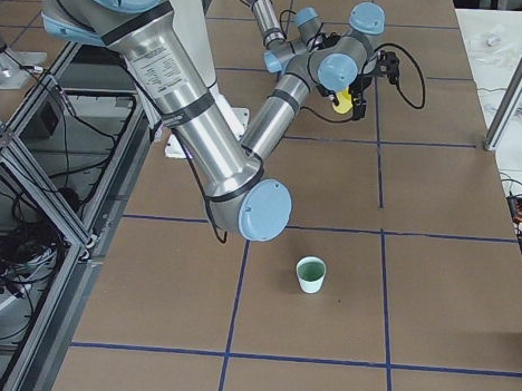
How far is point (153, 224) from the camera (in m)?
1.260
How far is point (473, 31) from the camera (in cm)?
210.3
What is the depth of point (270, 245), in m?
1.209
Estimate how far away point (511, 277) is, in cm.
115.1
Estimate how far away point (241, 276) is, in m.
1.153
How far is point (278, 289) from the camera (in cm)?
113.1
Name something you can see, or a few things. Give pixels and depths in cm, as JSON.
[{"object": "green plastic cup", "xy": [310, 270], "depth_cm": 112.5}, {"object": "aluminium side frame rack", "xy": [36, 191], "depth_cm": 174.6}]
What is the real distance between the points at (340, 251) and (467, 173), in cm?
54.8
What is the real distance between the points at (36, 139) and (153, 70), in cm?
237.2
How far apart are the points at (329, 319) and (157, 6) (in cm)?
78.4
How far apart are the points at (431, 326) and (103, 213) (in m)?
1.972
